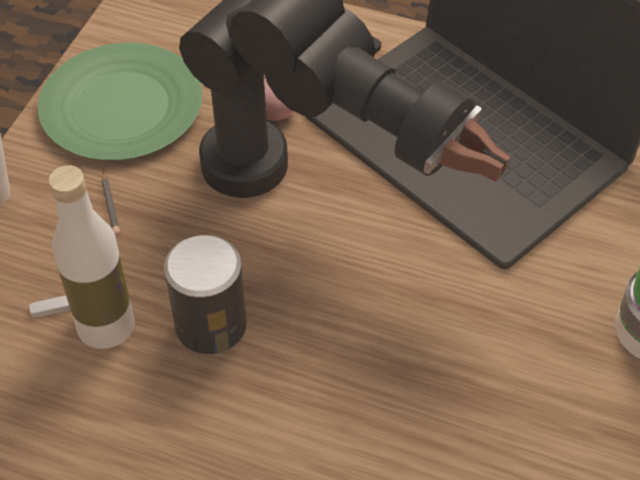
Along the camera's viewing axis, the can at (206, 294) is 4 ft out.
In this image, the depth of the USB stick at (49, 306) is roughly 4 ft.
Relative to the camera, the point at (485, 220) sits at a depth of 4 ft.
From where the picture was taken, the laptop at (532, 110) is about 5 ft away.
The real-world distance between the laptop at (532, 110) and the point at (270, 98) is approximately 1 ft.
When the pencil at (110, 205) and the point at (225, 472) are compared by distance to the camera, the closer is the point at (225, 472).
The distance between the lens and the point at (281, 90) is 4 ft.
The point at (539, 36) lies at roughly 4 ft from the camera.
